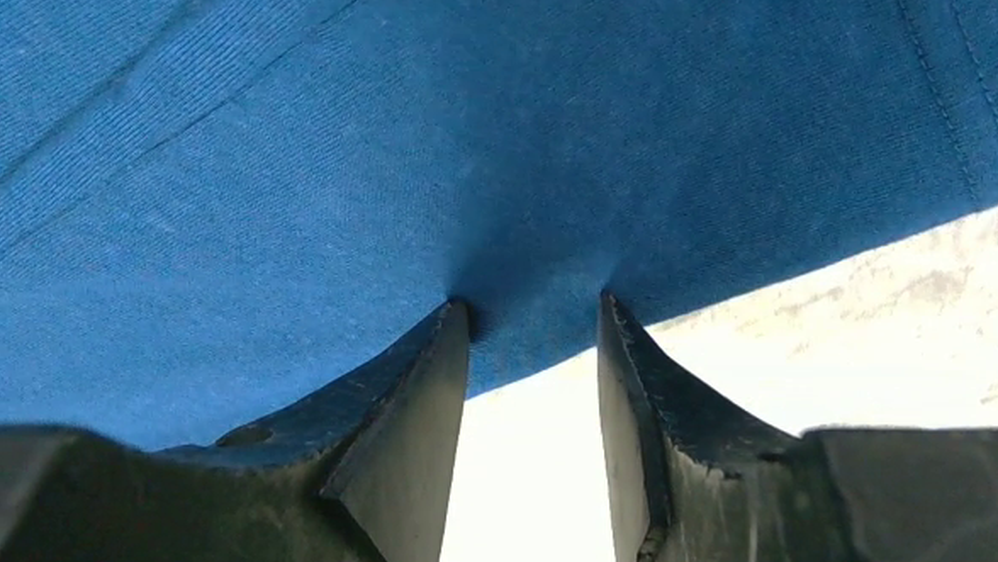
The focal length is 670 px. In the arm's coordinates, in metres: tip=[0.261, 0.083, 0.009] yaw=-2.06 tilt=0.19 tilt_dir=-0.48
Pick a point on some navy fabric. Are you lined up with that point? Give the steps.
Navy fabric: pixel (335, 80)
Going straight down, the gripper lands at: (531, 313)
Offset right in the picture ≈ -0.032 m
Offset up in the picture ≈ 0.058 m
Picture right, in the arm's axes = (cos(yaw), sin(yaw)) = (cos(-2.06), sin(-2.06)) = (-0.470, -0.883)
Picture up, in the arm's axes = (-sin(yaw), cos(yaw)) = (0.883, -0.470)
Move = offset right * picture right + offset up * picture up = -0.032 * (-0.470, -0.883) + 0.058 * (0.883, -0.470) = (0.066, 0.001) m
Goal = tip + move = (0.261, 0.083) + (0.066, 0.001) = (0.327, 0.084) m
Distance to move = sqrt(0.066^2 + 0.001^2) = 0.066 m
Lined up (within 0.02 m)? 0.066 >= 0.02, so no
